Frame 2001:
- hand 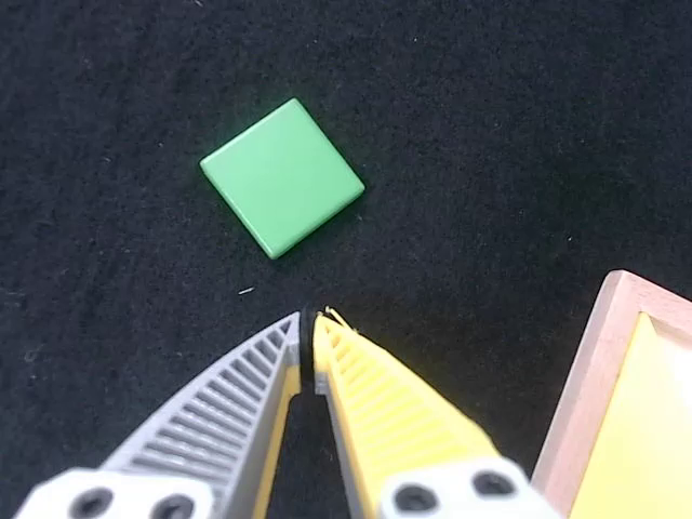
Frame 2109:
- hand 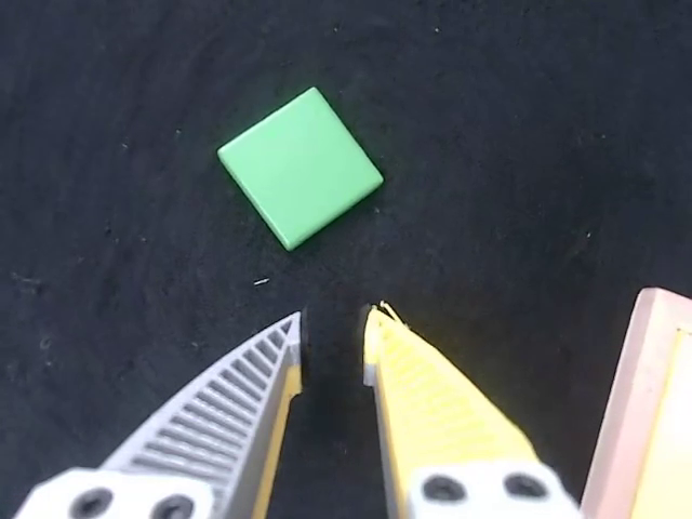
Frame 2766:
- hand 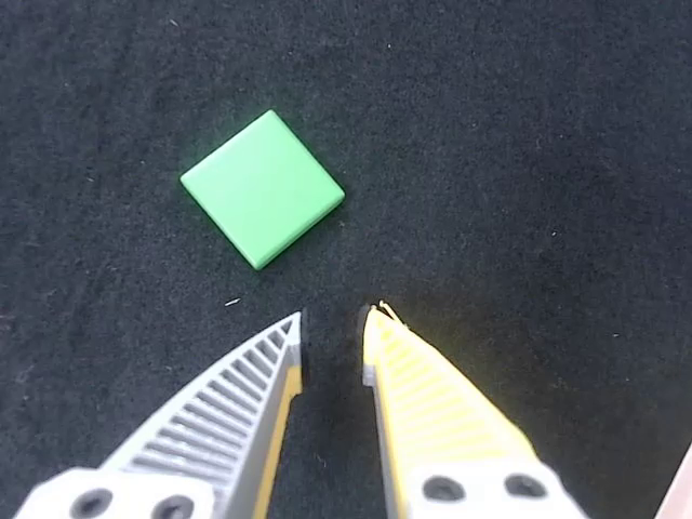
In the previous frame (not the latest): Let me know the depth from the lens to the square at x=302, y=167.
It's about 5.6 inches away.

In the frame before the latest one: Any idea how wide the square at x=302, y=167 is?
1.4 inches, roughly.

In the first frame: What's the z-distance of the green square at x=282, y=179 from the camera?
It's about 5.7 inches away.

